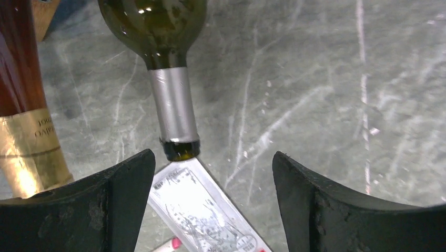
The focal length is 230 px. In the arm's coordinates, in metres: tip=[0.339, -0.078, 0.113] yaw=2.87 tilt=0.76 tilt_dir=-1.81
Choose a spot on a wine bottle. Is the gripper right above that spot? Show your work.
Wine bottle: pixel (171, 105)
Where the gripper would land: (220, 130)
Gap right in the picture ≈ -0.031 m
Gap up in the picture ≈ 0.031 m
Picture right, in the arm's axes = (cos(yaw), sin(yaw)) = (cos(2.87), sin(2.87)) = (-0.963, 0.268)
Picture up, in the arm's axes = (-sin(yaw), cos(yaw)) = (-0.268, -0.963)
Move = gap right · picture right + gap up · picture up = -0.031 · (-0.963, 0.268) + 0.031 · (-0.268, -0.963) = (0.022, -0.038) m
Target = tip + move = (0.339, -0.078) + (0.022, -0.038) = (0.361, -0.116) m
Distance to move = √(0.022² + (-0.038)²) = 0.044 m
Lined up (within 0.02 m)? 0.044 ≥ 0.02, so no
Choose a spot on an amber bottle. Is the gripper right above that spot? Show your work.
Amber bottle: pixel (21, 105)
Where the gripper would land: (220, 130)
Gap right in the picture ≈ -0.097 m
Gap up in the picture ≈ 0.032 m
Picture right, in the arm's axes = (cos(yaw), sin(yaw)) = (cos(2.87), sin(2.87)) = (-0.963, 0.268)
Picture up, in the arm's axes = (-sin(yaw), cos(yaw)) = (-0.268, -0.963)
Move = gap right · picture right + gap up · picture up = -0.097 · (-0.963, 0.268) + 0.032 · (-0.268, -0.963) = (0.085, -0.057) m
Target = tip + move = (0.339, -0.078) + (0.085, -0.057) = (0.424, -0.135) m
Distance to move = √(0.085² + (-0.057)²) = 0.102 m
Lined up (within 0.02 m)? 0.102 ≥ 0.02, so no
